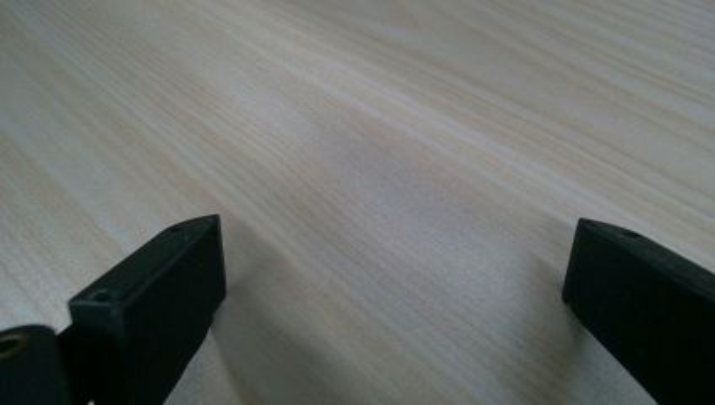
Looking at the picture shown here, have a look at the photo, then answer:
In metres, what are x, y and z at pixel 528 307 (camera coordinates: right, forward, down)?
(0.046, 0.098, 0.028)

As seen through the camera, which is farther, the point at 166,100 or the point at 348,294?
the point at 166,100

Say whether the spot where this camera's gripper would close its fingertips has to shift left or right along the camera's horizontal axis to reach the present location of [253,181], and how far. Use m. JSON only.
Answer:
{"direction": "left", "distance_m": 0.042}

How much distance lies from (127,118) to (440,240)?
0.116 m

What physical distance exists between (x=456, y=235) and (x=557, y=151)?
4.7cm

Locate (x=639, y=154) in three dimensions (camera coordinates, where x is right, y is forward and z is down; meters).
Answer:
(0.092, 0.119, -0.016)

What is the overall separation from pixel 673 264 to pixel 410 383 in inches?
2.37

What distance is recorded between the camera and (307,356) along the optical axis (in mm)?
93

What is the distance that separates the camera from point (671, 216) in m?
0.109

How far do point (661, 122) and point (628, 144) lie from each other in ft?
0.056

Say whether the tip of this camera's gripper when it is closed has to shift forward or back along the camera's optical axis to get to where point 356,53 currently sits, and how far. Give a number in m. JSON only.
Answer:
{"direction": "forward", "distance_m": 0.030}

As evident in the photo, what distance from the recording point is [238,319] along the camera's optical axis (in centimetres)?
9.8

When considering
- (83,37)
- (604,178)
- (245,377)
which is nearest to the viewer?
(245,377)

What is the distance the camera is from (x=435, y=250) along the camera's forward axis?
105 mm

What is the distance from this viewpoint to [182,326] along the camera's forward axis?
2.55 inches

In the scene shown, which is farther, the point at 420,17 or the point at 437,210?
the point at 420,17

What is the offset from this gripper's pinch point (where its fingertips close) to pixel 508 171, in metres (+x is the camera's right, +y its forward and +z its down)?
(0.040, 0.004, -0.016)

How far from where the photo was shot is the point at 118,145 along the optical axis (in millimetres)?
124

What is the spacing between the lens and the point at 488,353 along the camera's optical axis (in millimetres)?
93

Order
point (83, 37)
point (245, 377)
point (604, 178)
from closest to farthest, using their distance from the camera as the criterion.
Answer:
1. point (245, 377)
2. point (604, 178)
3. point (83, 37)

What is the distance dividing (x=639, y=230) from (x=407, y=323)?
7.5cm

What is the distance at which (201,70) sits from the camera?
0.139 meters

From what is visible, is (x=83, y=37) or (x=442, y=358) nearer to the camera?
(x=442, y=358)

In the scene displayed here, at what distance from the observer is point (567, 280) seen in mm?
95

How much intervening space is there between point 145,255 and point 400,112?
9.3cm

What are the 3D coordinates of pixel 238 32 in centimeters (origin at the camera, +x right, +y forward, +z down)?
(-4.8, 14.8, -6.9)

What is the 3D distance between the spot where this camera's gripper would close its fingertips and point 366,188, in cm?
1.3
